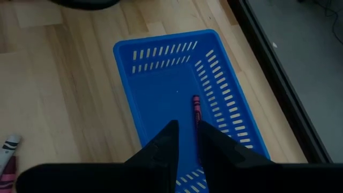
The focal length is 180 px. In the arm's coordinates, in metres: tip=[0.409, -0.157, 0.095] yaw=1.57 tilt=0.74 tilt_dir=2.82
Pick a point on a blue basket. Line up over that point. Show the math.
Blue basket: at (161, 86)
Going straight down, the gripper lands at: (157, 141)
Error right in the picture ≈ 0.001 m
Error up in the picture ≈ 0.065 m
Picture right, in the arm's axes = (cos(yaw), sin(yaw)) = (cos(1.57), sin(1.57)) = (0.001, 1.000)
Picture up, in the arm's axes = (-sin(yaw), cos(yaw)) = (-1.000, 0.001)
Move = error right × picture right + error up × picture up = 0.001 × (0.001, 1.000) + 0.065 × (-1.000, 0.001) = (-0.065, 0.001) m
Goal = tip + move = (0.409, -0.157) + (-0.065, 0.001) = (0.344, -0.156) m
Distance to move = √((-0.065)² + 0.001²) = 0.065 m
Already lined up (within 0.02 m)? 0.065 ≥ 0.02, so no
